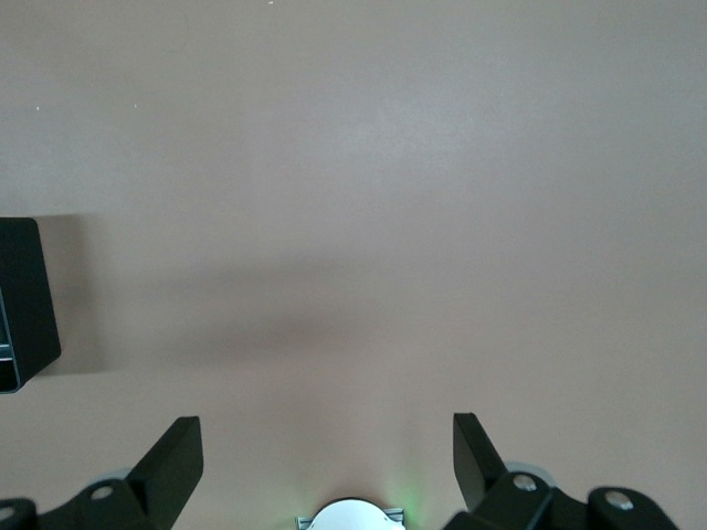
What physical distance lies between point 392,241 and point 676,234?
44.2 centimetres

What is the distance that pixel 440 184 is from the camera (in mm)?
639

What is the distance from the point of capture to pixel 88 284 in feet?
2.154

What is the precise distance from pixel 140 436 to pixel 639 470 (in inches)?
33.44

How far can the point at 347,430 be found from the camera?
2.324 ft

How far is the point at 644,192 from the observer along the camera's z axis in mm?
646

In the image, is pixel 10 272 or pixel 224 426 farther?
pixel 224 426

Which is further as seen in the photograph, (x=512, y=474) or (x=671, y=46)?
(x=671, y=46)

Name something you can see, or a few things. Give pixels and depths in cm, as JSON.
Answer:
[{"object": "box", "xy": [24, 299], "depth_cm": 58.0}]

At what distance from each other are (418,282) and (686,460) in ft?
1.864

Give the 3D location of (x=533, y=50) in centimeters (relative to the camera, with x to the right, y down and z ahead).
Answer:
(25.3, -31.0, 60.7)

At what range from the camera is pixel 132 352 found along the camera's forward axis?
2.225 ft

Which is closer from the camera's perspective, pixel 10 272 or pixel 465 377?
pixel 10 272

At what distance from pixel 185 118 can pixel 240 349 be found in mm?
358

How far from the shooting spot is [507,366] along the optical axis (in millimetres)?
692

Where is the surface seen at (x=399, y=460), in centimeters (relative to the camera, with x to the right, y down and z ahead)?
(7.3, 32.9, 72.0)

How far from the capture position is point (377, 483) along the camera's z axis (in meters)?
0.727

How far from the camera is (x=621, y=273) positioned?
0.668 meters
